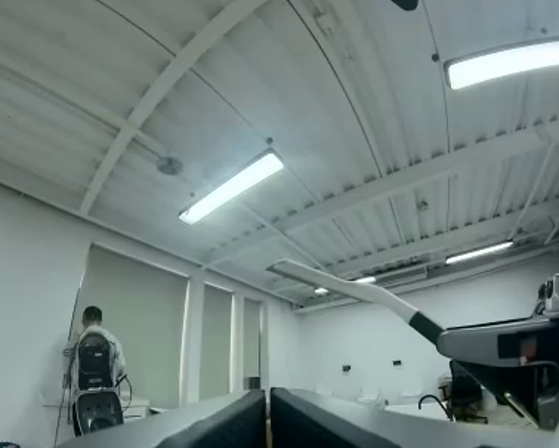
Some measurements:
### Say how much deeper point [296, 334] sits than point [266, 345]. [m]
The depth offset of point [296, 334] relative to point [266, 345] is 0.92 m.

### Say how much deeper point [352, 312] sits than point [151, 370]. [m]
The depth offset of point [352, 312] relative to point [151, 370] is 2.38 m.

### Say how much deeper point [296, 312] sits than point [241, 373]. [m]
The depth offset of point [296, 312] relative to point [241, 373] is 1.67 m.

